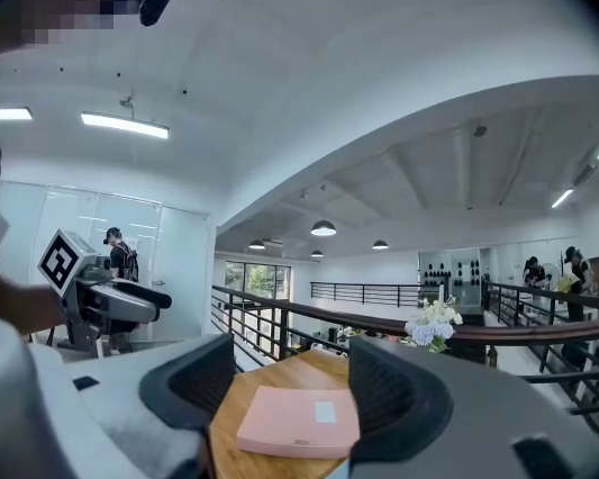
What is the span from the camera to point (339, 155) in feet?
4.080

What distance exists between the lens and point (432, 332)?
1.252ft

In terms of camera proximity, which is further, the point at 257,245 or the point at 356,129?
the point at 257,245

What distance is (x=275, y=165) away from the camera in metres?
1.829

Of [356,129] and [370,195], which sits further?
[370,195]

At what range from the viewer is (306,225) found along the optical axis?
21.802 ft

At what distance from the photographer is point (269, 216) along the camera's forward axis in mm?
5908

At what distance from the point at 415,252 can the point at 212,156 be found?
6955 millimetres

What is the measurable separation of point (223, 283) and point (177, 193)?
4146 mm

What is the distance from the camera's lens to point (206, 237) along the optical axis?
2.911 m

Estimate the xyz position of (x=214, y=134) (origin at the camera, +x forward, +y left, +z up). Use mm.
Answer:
(2628, 1513, 1932)

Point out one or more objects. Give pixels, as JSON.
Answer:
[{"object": "pink flat box", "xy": [297, 421]}]

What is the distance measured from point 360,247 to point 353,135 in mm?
6297

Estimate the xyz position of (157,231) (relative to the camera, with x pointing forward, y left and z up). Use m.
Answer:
(2.357, 2.389, 0.183)

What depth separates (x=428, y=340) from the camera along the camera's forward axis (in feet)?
1.236

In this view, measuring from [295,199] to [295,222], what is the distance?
1629mm

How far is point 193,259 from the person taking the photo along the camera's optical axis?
2715mm

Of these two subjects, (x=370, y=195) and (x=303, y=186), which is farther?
(x=370, y=195)
